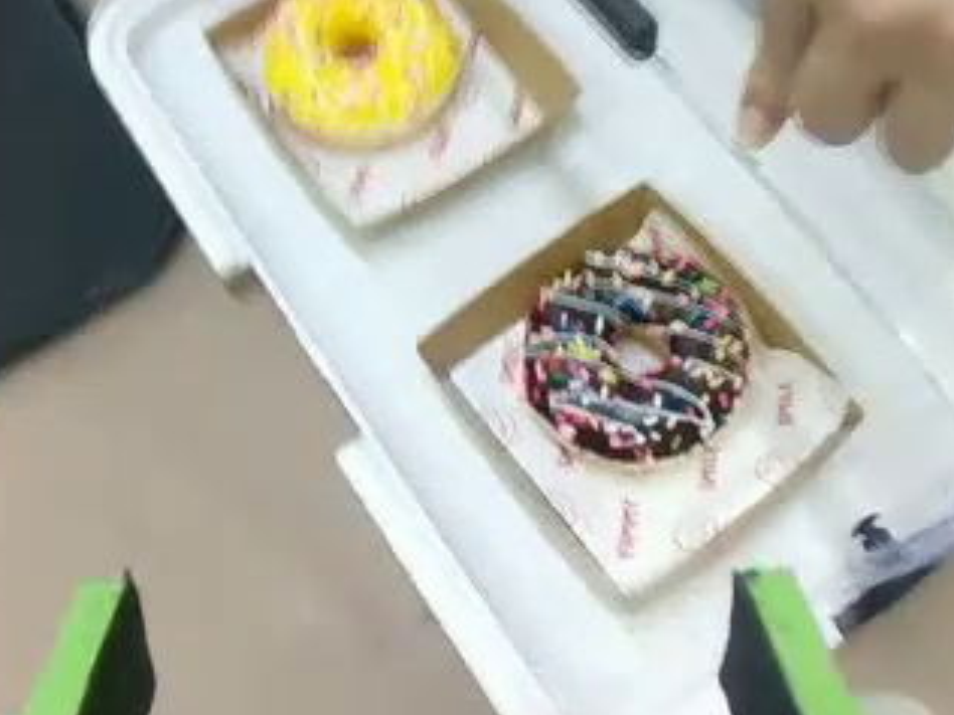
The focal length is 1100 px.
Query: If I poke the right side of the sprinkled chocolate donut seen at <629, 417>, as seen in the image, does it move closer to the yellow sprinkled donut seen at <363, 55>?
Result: yes
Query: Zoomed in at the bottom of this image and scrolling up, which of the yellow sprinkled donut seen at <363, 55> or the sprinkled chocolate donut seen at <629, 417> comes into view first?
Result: the sprinkled chocolate donut
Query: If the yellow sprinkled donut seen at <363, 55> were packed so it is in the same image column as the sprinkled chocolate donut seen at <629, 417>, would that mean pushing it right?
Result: yes
